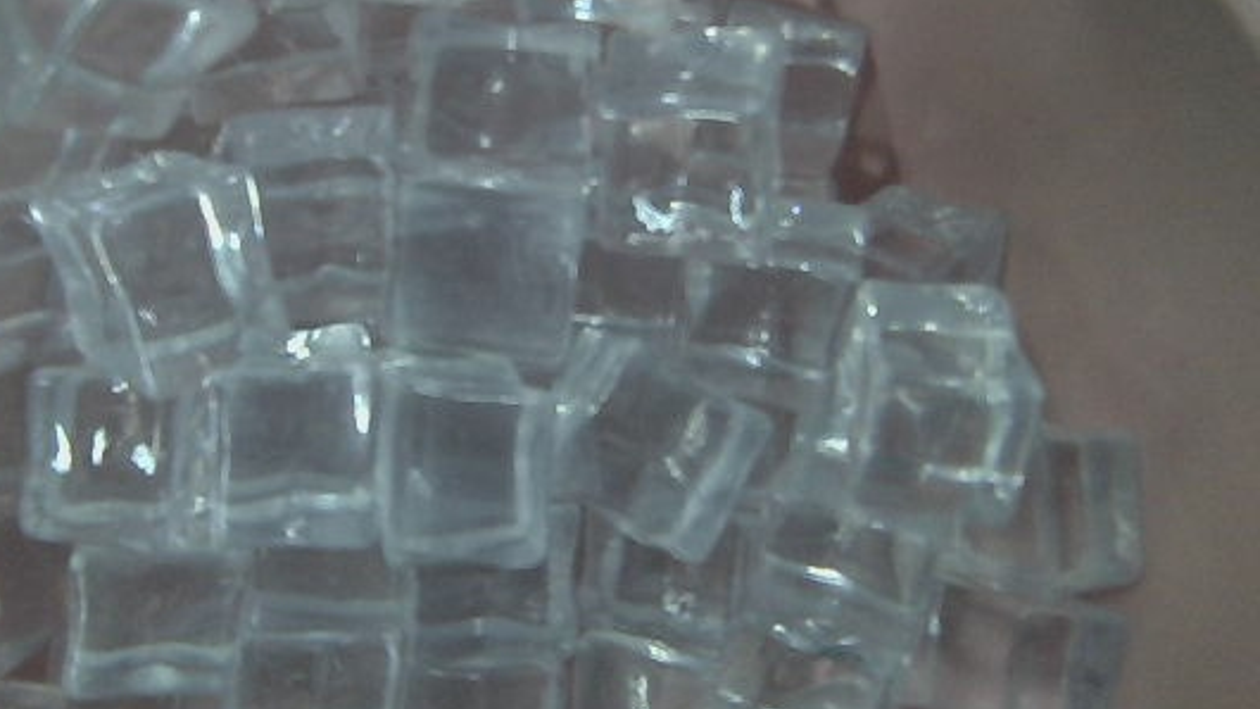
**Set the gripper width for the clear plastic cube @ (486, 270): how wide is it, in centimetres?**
2.3 cm.

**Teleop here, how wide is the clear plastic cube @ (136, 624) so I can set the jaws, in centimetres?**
2.1 cm.

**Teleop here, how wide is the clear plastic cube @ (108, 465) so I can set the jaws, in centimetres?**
2.1 cm.

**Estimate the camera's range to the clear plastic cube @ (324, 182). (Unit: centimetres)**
14.2 cm.

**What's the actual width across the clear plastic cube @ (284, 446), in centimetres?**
2.3 cm.

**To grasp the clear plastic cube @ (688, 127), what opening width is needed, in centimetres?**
2.2 cm.

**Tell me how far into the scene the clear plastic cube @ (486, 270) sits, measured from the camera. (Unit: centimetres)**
13.9 cm.

